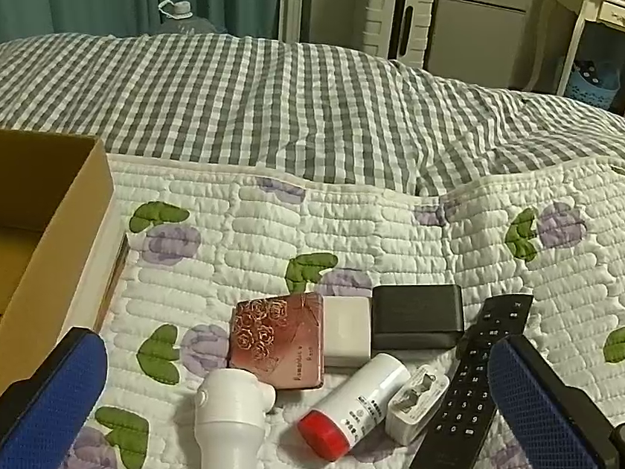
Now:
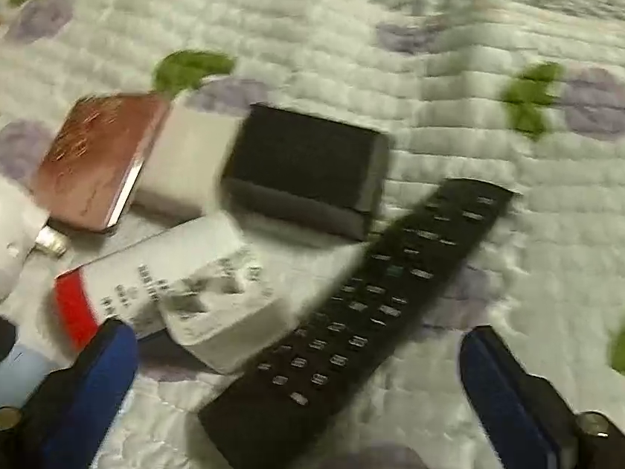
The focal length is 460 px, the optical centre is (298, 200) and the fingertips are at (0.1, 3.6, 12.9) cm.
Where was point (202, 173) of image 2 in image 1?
[361, 336]
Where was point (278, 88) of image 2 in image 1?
[370, 269]
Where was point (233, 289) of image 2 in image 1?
[423, 389]
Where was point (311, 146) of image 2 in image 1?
[421, 304]
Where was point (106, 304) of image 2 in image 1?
[347, 424]
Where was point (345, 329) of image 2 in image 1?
[474, 392]
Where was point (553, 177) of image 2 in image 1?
[545, 278]
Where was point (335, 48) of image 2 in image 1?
[396, 233]
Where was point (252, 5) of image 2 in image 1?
[332, 214]
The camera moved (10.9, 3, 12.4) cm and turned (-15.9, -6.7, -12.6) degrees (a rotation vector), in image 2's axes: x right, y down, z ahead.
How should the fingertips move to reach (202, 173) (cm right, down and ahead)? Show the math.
In image 1: (361, 336)
Lens distortion: small
With the camera's turn undone = (361, 336) rotated by (15.9, 6.7, 12.6) degrees = (396, 223)
Parallax in x = 396 - 202 = 194 px
Pixels from centre = 396 - 298 = 98 px
Depth = (focal length · move right - pixels from centre · move ahead) / parallax = (460 · 10.9 - 98 · 12.4) / 194 = (5014 - 1215.2) / 194 = 3798.8 / 194 = 19.6 cm
Right of the camera = (x - centre x) · depth / focal length = (202 - 298) · 19.6 / 460 = -4.1 cm
Down from the camera = (y - centre y) · depth / focal length = (173 - 200) · 19.6 / 460 = -1.2 cm
Offset = (right, down, depth) - fingertips = (-4.1, -1.2, 19.6) - (0.1, 3.6, 12.9) = (-4.2, -4.8, 6.7) cm
Between the fingers? no
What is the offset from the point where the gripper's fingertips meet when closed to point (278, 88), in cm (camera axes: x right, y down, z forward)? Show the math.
In image 1: (370, 269)
Lens distortion: small
With the camera's turn undone = (370, 269) rotated by (15.9, 6.7, 12.6) degrees = (422, 162)
Parallax in x = 422 - 278 = 144 px
Pixels from centre = 422 - 298 = 124 px
Depth = (focal length · move right - pixels from centre · move ahead) / parallax = (460 · 10.9 - 124 · 12.4) / 144 = (5014 - 1537.6) / 144 = 3476.4 / 144 = 24.1 cm
Right of the camera = (x - centre x) · depth / focal length = (278 - 298) · 24.1 / 460 = -1.0 cm
Down from the camera = (y - centre y) · depth / focal length = (88 - 200) · 24.1 / 460 = -5.9 cm
Offset = (right, down, depth) - fingertips = (-1.0, -5.9, 24.1) - (0.1, 3.6, 12.9) = (-1.1, -9.5, 11.2) cm
Between the fingers? no
